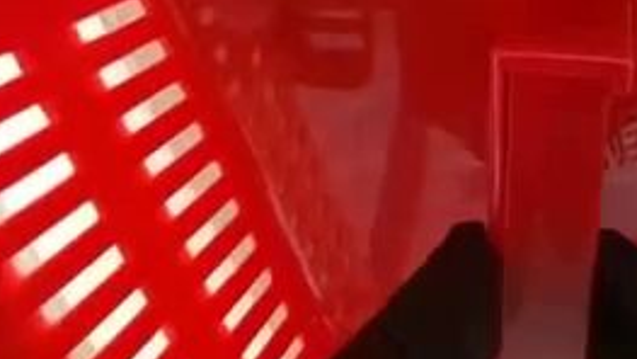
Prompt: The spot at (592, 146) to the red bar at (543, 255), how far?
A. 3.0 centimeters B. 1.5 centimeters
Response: B

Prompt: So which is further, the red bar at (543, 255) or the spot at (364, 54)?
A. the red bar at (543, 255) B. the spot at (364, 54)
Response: B

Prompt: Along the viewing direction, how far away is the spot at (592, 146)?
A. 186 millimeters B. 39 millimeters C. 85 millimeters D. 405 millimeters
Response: C

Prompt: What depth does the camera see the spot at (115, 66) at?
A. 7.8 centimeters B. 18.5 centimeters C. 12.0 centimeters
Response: C

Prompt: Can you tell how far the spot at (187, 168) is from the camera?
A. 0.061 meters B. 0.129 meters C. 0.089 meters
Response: B

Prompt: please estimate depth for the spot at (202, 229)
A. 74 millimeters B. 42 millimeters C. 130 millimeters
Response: C

